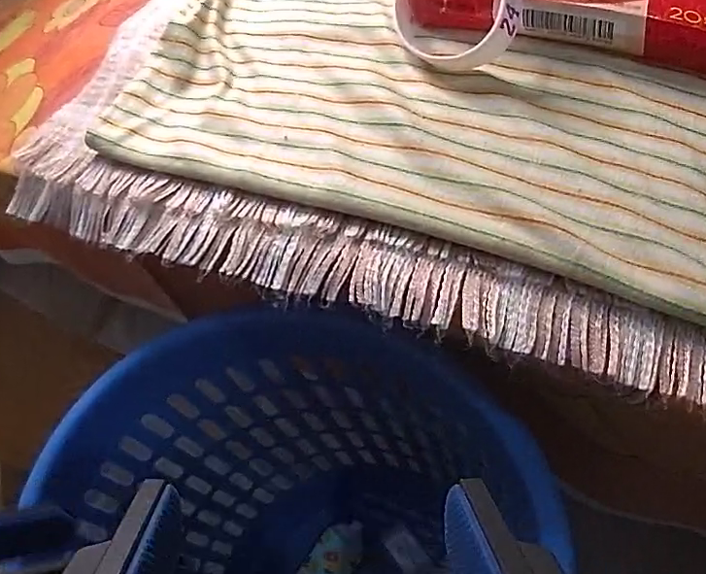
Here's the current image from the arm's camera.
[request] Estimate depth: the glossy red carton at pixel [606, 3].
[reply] Approx. 19.5 centimetres.
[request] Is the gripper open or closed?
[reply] The gripper is open.
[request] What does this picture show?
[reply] A striped cloth lies on a fringed textile with a white ring and a red package on top, above a blue plastic basket with slotted sides.
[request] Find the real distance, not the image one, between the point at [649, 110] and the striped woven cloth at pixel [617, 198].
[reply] Approx. 4.4 centimetres.
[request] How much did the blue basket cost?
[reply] Can't tell from the photo
